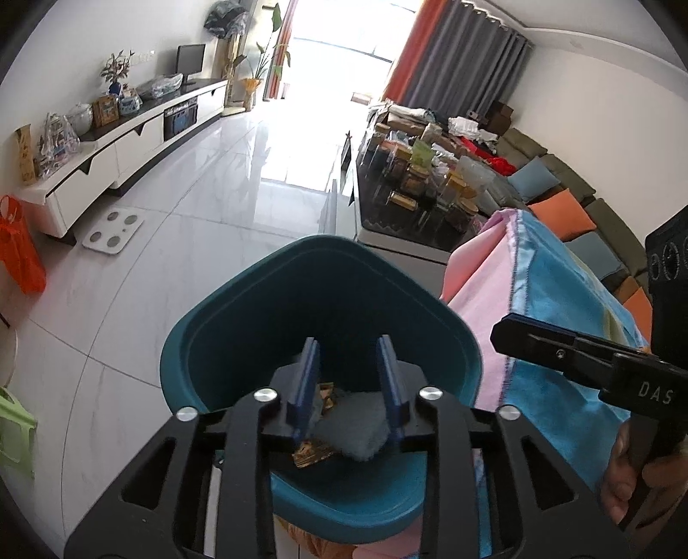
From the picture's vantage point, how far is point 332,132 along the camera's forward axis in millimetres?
2378

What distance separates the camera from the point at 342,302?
241 mm

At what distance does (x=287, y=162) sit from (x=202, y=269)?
42.91 inches

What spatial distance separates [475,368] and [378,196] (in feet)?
2.60

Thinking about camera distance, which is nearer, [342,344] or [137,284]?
[342,344]

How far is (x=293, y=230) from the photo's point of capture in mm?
1228

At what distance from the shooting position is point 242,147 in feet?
5.50

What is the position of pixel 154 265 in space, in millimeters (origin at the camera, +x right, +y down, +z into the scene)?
(-764, -44, 845)

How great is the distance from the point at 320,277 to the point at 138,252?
1058 mm

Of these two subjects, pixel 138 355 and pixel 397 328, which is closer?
pixel 397 328

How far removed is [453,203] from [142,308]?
3.845 feet

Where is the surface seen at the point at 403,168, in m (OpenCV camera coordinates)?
(0.210, -0.408, 0.920)

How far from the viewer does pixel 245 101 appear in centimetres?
218.8

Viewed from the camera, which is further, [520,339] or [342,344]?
[342,344]

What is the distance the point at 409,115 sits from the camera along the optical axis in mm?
1974

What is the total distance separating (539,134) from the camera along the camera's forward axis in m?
1.99

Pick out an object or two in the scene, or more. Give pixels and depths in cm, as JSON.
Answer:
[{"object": "teal bin", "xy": [258, 309], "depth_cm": 20.3}]

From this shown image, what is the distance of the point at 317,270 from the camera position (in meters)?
0.23
